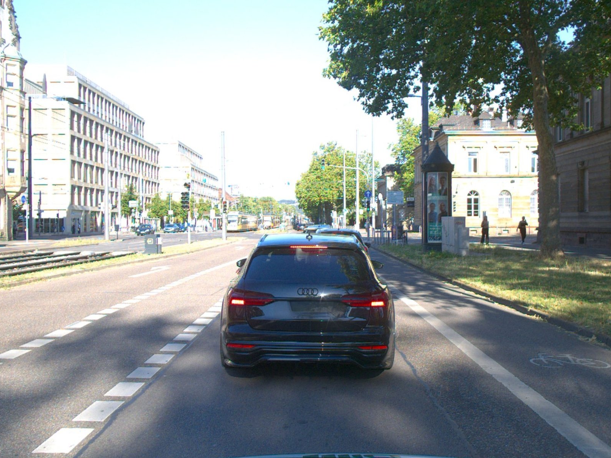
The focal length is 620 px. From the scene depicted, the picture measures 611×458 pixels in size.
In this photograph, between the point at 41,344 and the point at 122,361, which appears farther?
the point at 41,344

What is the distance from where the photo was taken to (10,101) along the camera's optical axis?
177ft

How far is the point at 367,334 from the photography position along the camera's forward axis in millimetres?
5873

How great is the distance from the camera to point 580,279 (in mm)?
14649

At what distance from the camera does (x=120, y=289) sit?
14.5 metres

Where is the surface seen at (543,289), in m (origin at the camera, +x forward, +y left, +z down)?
(13.28, -5.17, 1.25)

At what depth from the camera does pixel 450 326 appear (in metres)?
9.66

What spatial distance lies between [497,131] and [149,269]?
51311 mm

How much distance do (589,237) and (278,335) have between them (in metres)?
28.5

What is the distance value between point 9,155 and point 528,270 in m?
49.1

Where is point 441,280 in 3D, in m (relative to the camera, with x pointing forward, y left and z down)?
(18.32, -4.06, 1.46)

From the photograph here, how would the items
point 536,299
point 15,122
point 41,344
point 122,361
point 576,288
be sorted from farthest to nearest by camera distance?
point 15,122 → point 576,288 → point 536,299 → point 41,344 → point 122,361

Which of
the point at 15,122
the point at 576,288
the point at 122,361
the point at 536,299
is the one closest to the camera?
the point at 122,361

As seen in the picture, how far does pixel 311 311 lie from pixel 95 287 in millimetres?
10156

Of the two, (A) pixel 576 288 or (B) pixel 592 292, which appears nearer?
(B) pixel 592 292

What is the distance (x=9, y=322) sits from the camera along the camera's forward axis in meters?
9.54

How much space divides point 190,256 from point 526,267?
51.3 feet

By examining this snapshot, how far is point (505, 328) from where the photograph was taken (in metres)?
9.61

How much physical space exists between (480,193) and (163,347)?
60.3 meters

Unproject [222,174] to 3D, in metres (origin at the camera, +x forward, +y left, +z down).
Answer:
(51.09, 6.81, -4.28)

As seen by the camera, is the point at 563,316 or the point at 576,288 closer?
the point at 563,316

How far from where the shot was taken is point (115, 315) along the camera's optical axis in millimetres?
10311

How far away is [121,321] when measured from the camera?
9.69 meters
